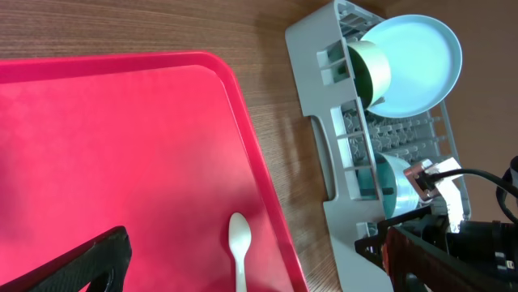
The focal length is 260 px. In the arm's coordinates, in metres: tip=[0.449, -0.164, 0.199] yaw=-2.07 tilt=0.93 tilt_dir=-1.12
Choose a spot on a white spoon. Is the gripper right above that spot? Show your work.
White spoon: pixel (239, 234)
Where the gripper would land: (125, 223)
Error right in the image ≈ 0.130 m
Error up in the image ≈ -0.013 m
Image right, in the arm's axes = (cos(yaw), sin(yaw)) = (cos(-2.07), sin(-2.07)) = (-0.479, -0.878)
Image up, in the arm's axes = (-sin(yaw), cos(yaw)) = (0.878, -0.479)
Move = error right * image right + error up * image up = 0.130 * (-0.479, -0.878) + (-0.013) * (0.878, -0.479) = (-0.074, -0.108) m
Goal = tip + move = (0.449, -0.164) + (-0.074, -0.108) = (0.375, -0.272) m
Length of the move = sqrt((-0.074)^2 + (-0.108)^2) = 0.131 m
Lined up (within 0.02 m)? 0.131 >= 0.02, so no
